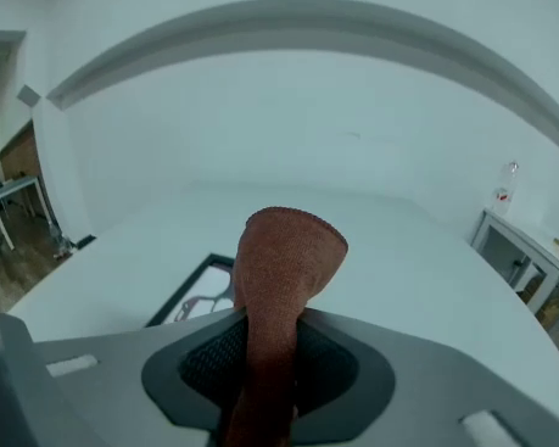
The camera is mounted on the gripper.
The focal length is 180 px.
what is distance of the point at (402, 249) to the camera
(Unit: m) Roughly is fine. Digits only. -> 0.40
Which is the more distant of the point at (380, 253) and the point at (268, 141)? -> point at (268, 141)
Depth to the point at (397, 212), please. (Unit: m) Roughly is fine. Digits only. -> 0.57
